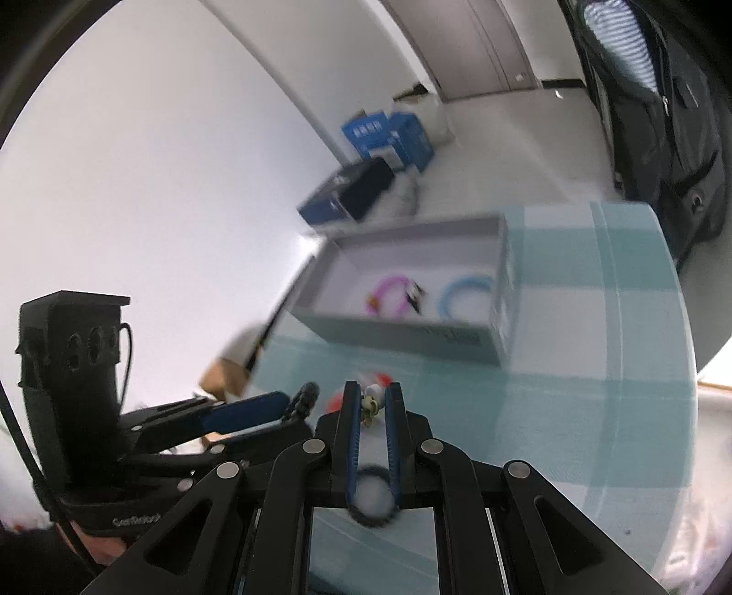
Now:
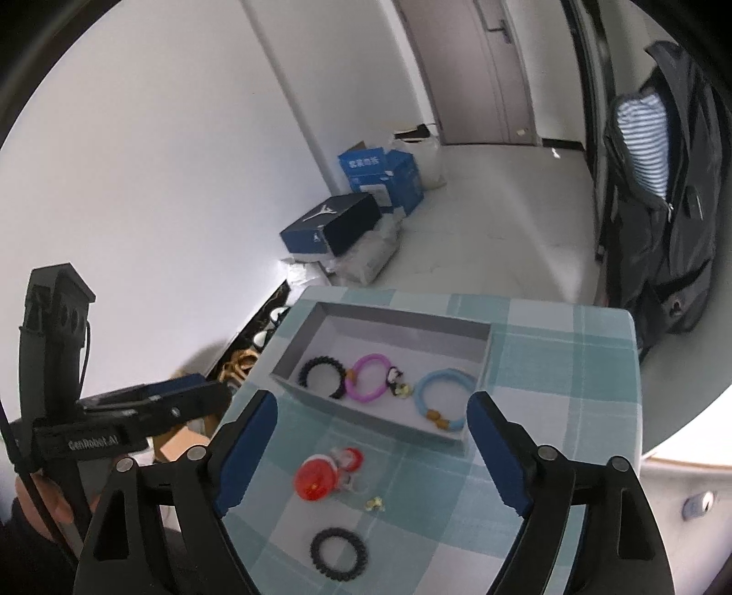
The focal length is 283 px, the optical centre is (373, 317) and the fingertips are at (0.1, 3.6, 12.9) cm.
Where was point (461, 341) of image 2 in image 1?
[477, 246]
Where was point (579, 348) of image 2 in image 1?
[604, 242]
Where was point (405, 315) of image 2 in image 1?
[416, 228]
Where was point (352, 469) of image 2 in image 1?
[382, 397]
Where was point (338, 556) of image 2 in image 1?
[373, 497]
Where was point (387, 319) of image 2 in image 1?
[399, 238]
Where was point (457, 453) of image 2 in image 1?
[491, 361]
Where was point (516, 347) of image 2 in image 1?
[538, 249]
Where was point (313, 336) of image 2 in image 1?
[331, 274]
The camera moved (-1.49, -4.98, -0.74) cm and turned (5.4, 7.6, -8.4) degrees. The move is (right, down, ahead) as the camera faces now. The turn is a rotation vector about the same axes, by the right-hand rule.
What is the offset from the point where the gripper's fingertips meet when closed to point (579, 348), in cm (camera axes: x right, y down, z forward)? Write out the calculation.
Match in image 1: (604, 242)
Lens distortion: too large to triangulate
Depth ≈ 22.1 cm
Right of the camera ≈ 20.1 cm
Down from the camera ≈ 3.1 cm
From the fingertips = (right, down, depth) - fingertips = (20.1, 3.1, 22.1) - (0.1, 3.6, 12.9) = (20.0, -0.5, 9.2) cm
Would the fingertips close on that exact spot? no
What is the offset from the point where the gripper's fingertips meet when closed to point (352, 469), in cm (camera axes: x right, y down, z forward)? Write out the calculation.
Match in image 1: (382, 397)
Lens distortion: too large to triangulate
Depth ≈ 22.3 cm
Right of the camera ≈ -1.8 cm
Down from the camera ≈ 13.4 cm
From the fingertips = (right, down, depth) - fingertips = (-1.8, 13.4, 22.3) - (0.1, 3.6, 12.9) = (-1.9, 9.8, 9.4) cm
Would the fingertips close on that exact spot? no
